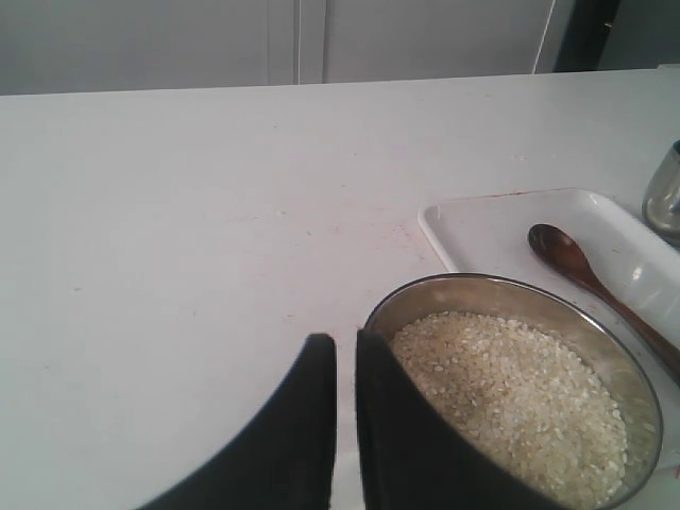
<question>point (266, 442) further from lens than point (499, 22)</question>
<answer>no</answer>
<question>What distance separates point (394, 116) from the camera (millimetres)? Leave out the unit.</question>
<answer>708</answer>
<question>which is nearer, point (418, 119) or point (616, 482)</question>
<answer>point (616, 482)</answer>
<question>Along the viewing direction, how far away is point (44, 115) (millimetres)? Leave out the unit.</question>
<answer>642</answer>
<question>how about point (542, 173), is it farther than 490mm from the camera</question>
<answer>yes</answer>
